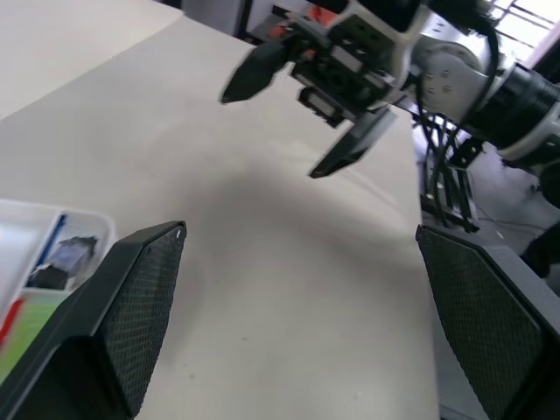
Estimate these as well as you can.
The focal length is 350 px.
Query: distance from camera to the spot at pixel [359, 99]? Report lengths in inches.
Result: Approximately 9.0 in.
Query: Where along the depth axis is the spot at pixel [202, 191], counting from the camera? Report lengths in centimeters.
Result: 30.1 cm, roughly.
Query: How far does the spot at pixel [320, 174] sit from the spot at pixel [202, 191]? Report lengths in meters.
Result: Straight line: 0.134 m.
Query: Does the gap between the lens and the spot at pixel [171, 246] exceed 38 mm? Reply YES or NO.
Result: YES
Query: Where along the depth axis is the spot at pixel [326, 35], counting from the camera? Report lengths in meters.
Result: Around 0.219 m.
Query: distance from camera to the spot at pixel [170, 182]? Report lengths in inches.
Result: 11.7 in or so.
